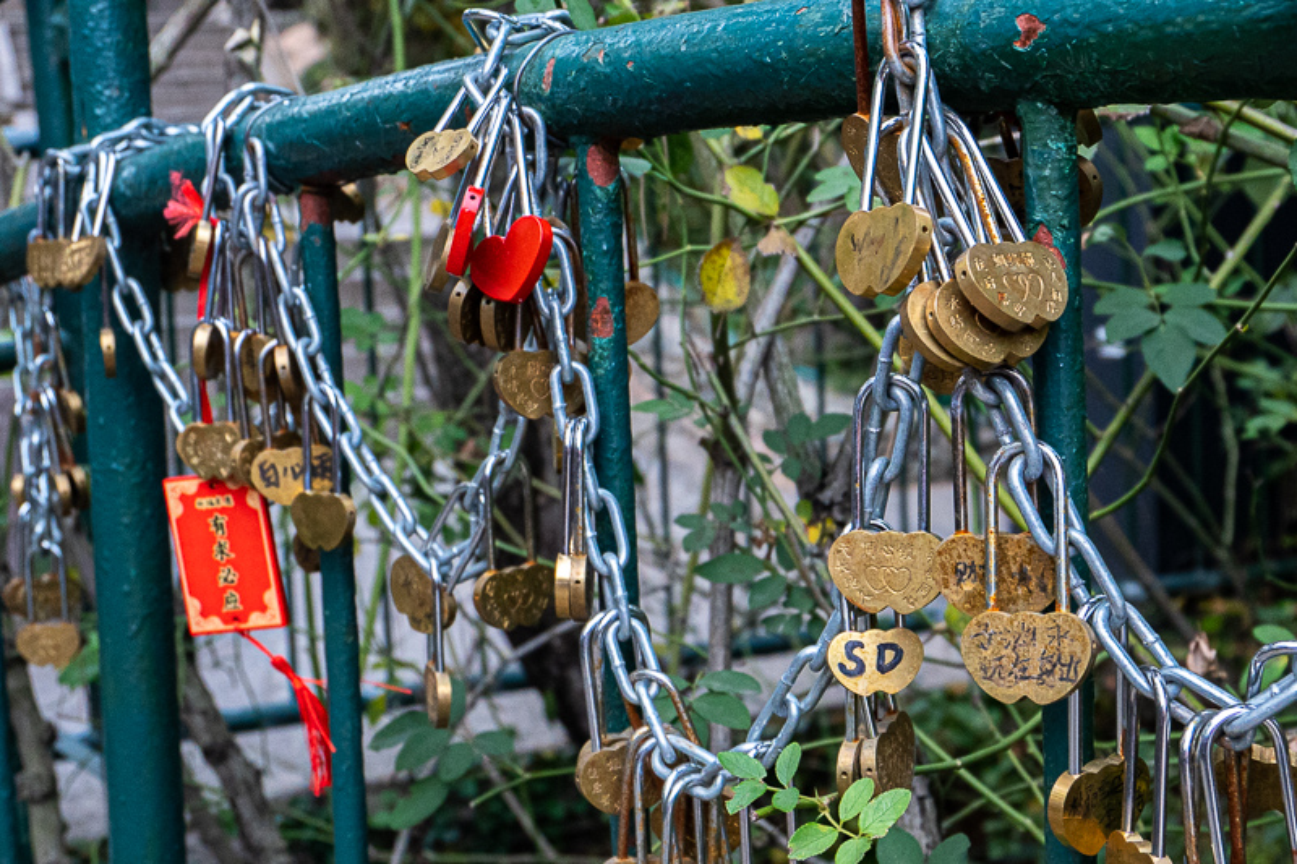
**Answer this for the image: the red heart-shaped padlock at <513, 260> closer to the camera than the gold heart-shaped padlock at <1028, 655>?
1: Yes
2: No**
2

**Answer this for the image: the point at <602, 401> closer to the camera than the vertical railing post at <1057, 375>?
1: Yes
2: No**
2

**Answer this for the image: the point at <607, 649> closer to the camera than the heart-shaped lock with engraving at <886, 569>?
1: Yes
2: No**
2

**what is distance of the point at <318, 261> to the camera
1: 32.0 inches
2: 53.6 inches**
1

**Based on this photo, what's the distance between the point at <226, 250> and the vertical railing post at <1057, 375>?
1: 4.9 inches
2: 8.9 inches
3: 2.7 inches
4: 16.1 inches**
4

**How far from the red heart-shaped padlock at <513, 260> is the gold heart-shaped padlock at <1028, 655>?
1: 8.9 inches
2: 15.6 inches
3: 27.4 inches
4: 47.9 inches**
1

**How far is the point at <226, 250> from me, looking through this camera?
1: 16.8 inches
2: 8.8 inches
3: 32.1 inches**
3

